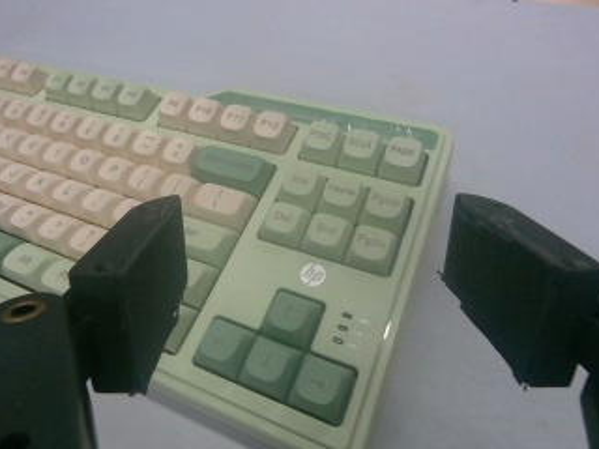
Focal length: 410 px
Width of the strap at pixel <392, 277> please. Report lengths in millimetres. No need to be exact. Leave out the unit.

no strap in this image

Locate any arrow keys and estimate the distance from the camera (millimetres).

<274, 347>, 142mm

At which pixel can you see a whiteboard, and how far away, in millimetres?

whiteboard not visible

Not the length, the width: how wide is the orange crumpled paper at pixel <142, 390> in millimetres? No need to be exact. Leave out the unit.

not in view

